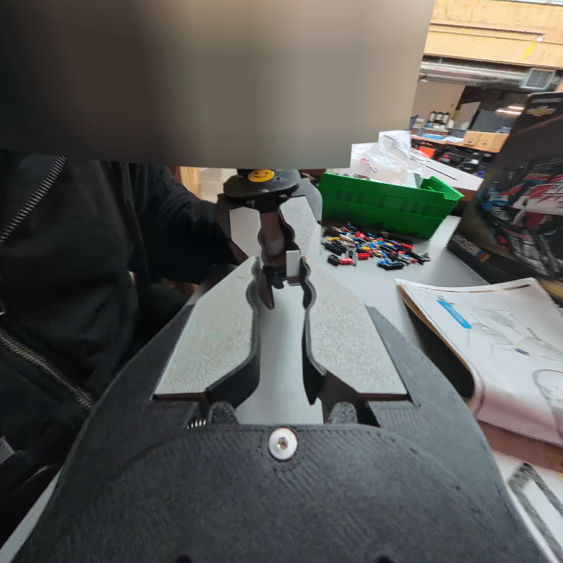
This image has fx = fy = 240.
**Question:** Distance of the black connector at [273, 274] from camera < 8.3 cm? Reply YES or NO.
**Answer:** NO

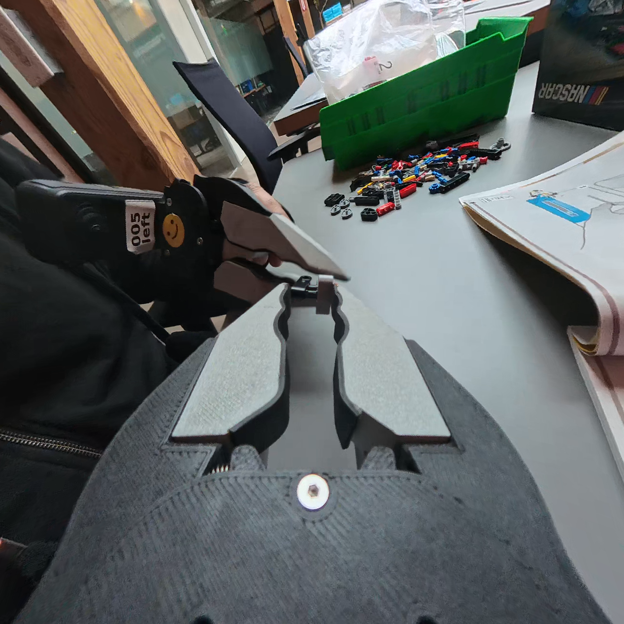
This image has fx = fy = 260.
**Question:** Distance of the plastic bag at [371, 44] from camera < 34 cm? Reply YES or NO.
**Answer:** NO

